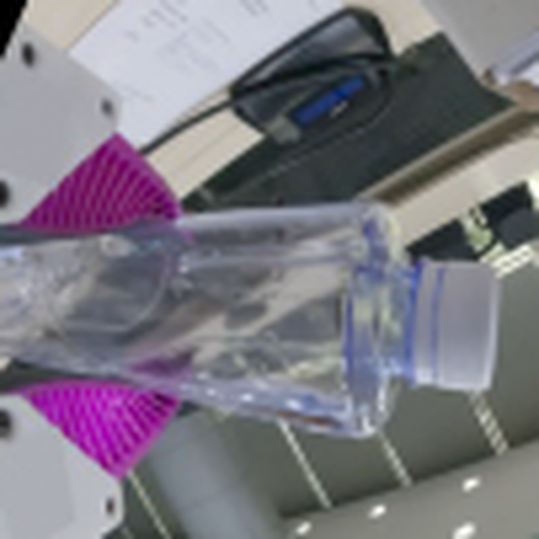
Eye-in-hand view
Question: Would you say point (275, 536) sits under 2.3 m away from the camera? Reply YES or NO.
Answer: NO

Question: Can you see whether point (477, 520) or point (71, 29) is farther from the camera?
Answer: point (477, 520)

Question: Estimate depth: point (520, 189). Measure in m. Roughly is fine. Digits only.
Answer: 3.9

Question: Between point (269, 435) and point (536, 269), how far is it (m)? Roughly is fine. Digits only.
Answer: 4.3

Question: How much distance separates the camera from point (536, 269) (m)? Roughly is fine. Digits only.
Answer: 4.3

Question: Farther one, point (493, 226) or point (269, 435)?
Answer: point (269, 435)

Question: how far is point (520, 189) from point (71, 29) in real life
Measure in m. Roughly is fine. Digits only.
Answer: 4.4

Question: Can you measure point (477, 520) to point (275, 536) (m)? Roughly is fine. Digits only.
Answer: 2.1

